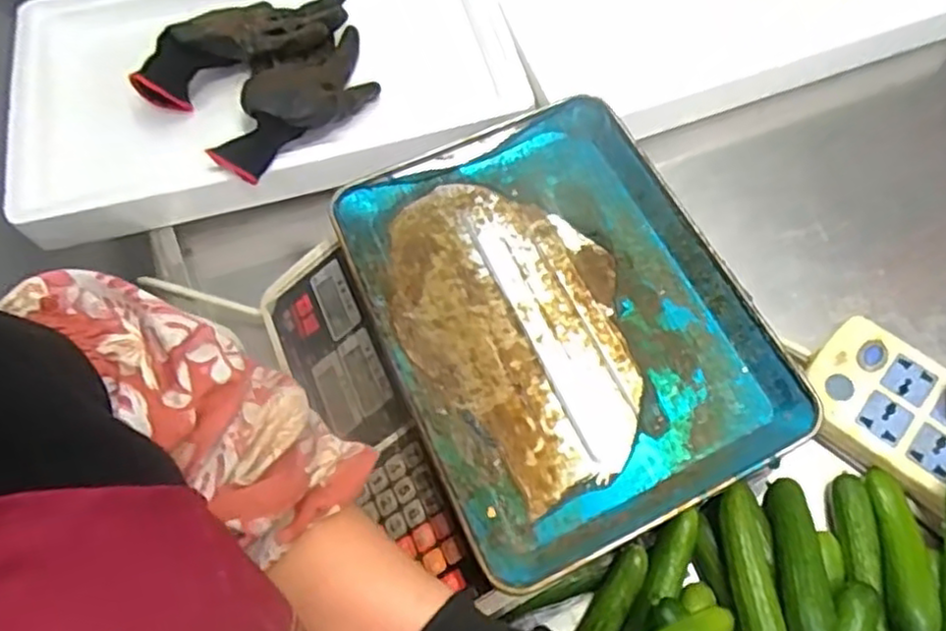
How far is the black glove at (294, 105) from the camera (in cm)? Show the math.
Opposite edges: (208, 155), (359, 50)
Physical span ≈ 17.3 cm
Span in the image = sqrt((359 - 208)^2 + (155 - 50)^2) = 184 px
Focal length ≈ 680 px
Depth = focal length * physical span / span in the image = 680 * 17.3 / 184 = 63.9 cm
